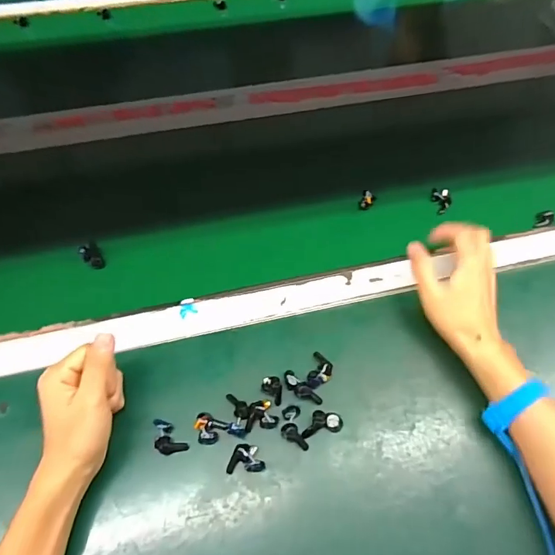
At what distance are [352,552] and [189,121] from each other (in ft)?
2.199

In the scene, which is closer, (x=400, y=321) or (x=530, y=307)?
(x=400, y=321)

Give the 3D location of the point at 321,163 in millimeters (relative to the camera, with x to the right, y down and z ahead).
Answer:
(89, -229, 877)

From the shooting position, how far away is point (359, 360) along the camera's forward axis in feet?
1.550

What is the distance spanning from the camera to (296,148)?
0.862 metres

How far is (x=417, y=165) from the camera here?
0.872 meters

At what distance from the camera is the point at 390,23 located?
4.712 ft

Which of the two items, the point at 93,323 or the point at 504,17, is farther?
the point at 504,17

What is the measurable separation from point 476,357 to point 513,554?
0.170 metres

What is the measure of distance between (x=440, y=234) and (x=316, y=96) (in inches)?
15.71

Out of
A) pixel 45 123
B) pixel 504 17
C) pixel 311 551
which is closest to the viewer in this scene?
pixel 311 551

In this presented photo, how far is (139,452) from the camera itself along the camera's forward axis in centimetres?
42.3

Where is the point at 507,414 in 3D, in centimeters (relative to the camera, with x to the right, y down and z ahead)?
(21.9, 13.0, 41.7)

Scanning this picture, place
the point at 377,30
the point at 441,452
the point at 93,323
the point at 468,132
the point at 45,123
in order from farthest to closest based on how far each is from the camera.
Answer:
1. the point at 377,30
2. the point at 468,132
3. the point at 45,123
4. the point at 93,323
5. the point at 441,452

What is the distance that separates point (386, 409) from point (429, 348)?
85mm

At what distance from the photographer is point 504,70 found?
0.780m

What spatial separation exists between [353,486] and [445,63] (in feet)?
2.425

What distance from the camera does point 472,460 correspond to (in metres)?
0.423

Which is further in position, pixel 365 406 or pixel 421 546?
pixel 365 406

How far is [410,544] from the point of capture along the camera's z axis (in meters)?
0.385

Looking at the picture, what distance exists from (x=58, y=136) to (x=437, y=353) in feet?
2.229

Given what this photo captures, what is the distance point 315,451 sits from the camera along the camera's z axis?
42.4 cm

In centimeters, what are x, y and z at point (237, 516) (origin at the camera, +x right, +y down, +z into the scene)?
(-3.6, 21.6, 39.5)
